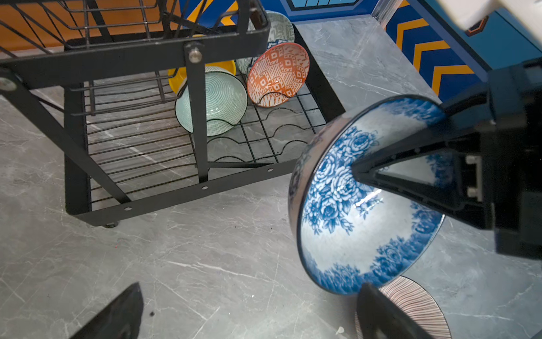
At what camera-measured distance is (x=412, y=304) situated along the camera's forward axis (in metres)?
0.31

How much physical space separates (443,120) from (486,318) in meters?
0.40

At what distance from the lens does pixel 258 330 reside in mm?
290

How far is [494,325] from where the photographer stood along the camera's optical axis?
14.58 inches

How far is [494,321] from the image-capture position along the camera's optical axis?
1.223 ft

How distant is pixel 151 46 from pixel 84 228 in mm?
291

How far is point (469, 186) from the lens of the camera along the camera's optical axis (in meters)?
0.14

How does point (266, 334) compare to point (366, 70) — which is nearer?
point (266, 334)

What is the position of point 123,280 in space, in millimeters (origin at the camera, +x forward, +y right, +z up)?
(273, -194, -136)

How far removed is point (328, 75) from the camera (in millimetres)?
523

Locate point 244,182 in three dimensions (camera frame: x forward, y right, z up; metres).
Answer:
(0.326, -0.041, -0.017)

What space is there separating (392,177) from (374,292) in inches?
3.90

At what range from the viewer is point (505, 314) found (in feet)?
1.25

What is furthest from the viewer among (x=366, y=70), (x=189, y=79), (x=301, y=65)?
(x=366, y=70)

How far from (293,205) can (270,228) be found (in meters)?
0.24

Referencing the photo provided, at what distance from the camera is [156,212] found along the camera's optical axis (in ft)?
1.04

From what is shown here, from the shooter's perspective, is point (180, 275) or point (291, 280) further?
point (291, 280)

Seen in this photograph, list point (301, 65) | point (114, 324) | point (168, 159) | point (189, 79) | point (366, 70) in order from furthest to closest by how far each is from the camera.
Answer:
point (366, 70) → point (301, 65) → point (168, 159) → point (189, 79) → point (114, 324)

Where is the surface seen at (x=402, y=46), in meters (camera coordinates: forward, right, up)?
(0.690, 0.383, 0.340)

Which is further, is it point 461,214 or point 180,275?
point 180,275

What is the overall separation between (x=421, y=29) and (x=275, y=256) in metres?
0.69

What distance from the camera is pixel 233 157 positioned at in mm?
380

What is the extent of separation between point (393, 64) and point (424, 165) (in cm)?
53.6
